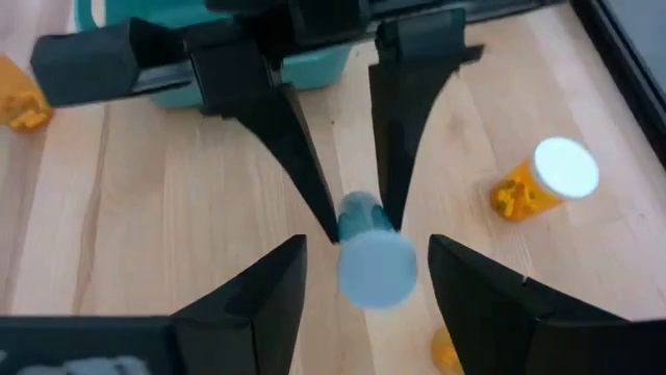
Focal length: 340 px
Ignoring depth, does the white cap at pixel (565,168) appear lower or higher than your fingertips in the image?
Higher.

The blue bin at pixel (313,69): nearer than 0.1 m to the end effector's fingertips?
No

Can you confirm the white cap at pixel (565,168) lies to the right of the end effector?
Yes

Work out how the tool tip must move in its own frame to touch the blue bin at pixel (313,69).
2.8 cm to the left, 5.0 cm up and 19.4 cm forward.

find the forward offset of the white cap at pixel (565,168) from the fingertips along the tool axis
12.0 cm.

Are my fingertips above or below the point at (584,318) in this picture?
Above.

